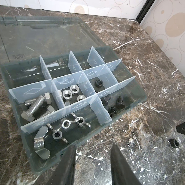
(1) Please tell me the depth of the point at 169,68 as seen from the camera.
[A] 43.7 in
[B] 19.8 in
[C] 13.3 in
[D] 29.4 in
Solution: [B] 19.8 in
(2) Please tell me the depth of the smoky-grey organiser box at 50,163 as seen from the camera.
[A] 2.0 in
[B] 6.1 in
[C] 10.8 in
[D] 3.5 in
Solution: [B] 6.1 in
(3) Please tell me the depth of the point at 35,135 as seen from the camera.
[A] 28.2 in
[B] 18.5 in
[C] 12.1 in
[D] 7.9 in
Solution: [D] 7.9 in
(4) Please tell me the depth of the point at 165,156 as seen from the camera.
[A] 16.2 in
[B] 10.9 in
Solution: [B] 10.9 in
